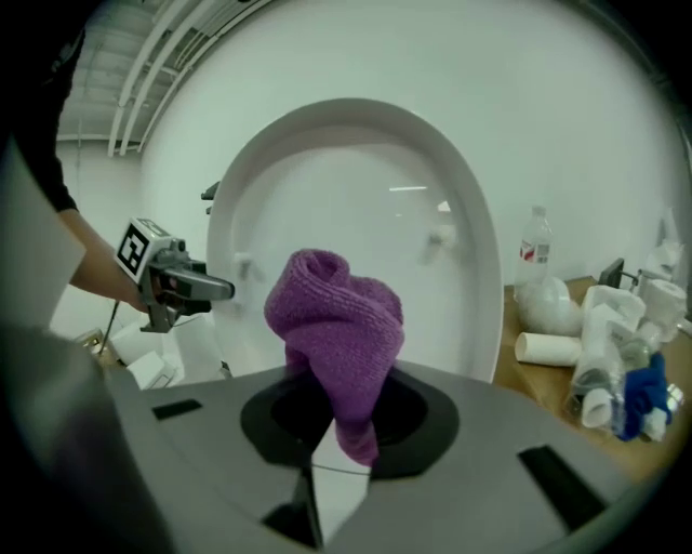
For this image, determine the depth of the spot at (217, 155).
51.2 cm.
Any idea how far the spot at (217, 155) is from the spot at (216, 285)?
78.0 cm.
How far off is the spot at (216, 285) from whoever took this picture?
17.9 cm.
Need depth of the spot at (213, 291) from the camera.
17.8 cm.
